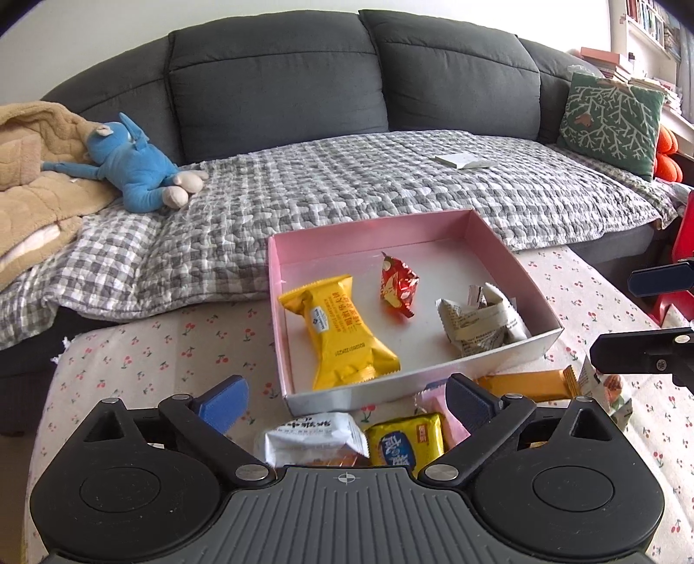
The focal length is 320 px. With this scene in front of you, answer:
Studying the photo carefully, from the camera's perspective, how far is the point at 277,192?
0.485 meters

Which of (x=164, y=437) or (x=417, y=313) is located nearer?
(x=164, y=437)

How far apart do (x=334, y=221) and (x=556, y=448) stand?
1.236 feet

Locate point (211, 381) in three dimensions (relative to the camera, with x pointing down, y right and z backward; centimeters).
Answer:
(8.0, -13.3, -29.0)

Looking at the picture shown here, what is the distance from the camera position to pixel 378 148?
26.09 inches

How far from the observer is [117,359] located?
0.306 meters

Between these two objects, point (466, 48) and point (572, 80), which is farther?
point (572, 80)

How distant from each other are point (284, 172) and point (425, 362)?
470 millimetres

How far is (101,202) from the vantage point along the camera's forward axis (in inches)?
21.08

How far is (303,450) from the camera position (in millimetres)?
200

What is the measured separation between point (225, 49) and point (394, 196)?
68.0cm

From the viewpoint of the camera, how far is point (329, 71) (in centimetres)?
70.3

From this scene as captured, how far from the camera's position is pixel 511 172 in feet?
1.655

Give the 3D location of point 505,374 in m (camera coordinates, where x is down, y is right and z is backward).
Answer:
(0.068, 0.144, -0.264)

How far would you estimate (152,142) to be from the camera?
0.654m

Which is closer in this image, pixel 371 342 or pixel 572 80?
pixel 371 342

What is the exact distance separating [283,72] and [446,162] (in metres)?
0.499

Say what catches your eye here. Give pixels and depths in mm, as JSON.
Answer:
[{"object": "pink box", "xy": [278, 304], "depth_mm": 295}, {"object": "red packet", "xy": [397, 289], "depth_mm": 304}, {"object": "crumpled white packet", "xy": [477, 326], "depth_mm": 264}, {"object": "yellow-blue packet", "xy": [408, 443], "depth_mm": 205}, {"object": "blue plush toy", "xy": [139, 174], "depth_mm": 514}, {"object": "yellow packet", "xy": [343, 334], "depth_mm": 259}]
